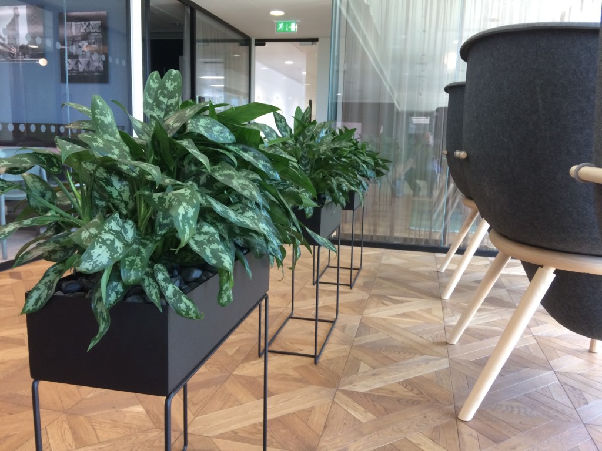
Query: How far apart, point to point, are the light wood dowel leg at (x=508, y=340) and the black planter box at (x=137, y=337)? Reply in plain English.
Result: Straight-line distance, the light wood dowel leg at (x=508, y=340) to the black planter box at (x=137, y=337): 1.08 m.
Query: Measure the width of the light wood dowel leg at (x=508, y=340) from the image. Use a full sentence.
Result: A gripper closing on the light wood dowel leg at (x=508, y=340) needs an opening of about 0.05 m.
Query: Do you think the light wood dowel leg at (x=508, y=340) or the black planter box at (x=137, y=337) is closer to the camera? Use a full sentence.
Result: Depth-wise, of the light wood dowel leg at (x=508, y=340) and the black planter box at (x=137, y=337), the nearer is the black planter box.
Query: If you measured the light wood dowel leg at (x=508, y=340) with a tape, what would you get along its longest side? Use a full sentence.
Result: Judging from the image, the light wood dowel leg at (x=508, y=340) is about 0.48 m long.
